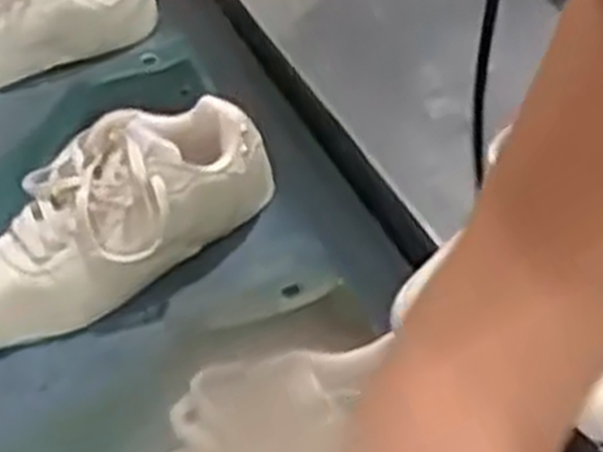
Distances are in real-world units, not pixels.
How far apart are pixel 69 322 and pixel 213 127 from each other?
169 mm

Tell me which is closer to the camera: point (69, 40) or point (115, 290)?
point (115, 290)

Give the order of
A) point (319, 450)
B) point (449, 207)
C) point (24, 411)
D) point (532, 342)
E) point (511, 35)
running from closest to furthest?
point (532, 342), point (319, 450), point (24, 411), point (449, 207), point (511, 35)

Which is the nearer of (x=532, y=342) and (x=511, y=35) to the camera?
(x=532, y=342)

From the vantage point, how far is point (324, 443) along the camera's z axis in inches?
21.89

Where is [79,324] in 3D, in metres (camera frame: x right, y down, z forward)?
(-0.152, 0.067, 0.755)

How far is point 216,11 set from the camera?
1013mm

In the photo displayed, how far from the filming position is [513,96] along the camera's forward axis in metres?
0.873

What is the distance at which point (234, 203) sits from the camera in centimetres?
77.9

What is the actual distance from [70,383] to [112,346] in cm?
3.7

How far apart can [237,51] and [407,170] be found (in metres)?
0.235

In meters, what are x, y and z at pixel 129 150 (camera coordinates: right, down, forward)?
(-0.119, -0.054, 0.744)

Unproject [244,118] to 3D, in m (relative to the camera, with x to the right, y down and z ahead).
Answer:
(-0.041, -0.079, 0.773)

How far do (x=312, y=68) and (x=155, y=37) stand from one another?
0.174 m

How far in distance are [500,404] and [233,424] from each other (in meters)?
0.262

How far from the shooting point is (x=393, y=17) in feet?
3.097

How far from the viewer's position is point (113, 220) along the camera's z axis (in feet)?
2.379

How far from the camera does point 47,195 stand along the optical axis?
751 millimetres

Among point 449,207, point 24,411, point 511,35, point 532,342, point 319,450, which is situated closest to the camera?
point 532,342

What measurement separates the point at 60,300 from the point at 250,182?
0.155 m

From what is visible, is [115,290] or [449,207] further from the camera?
[449,207]

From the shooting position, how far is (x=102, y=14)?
952 mm

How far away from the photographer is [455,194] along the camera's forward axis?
88.1cm
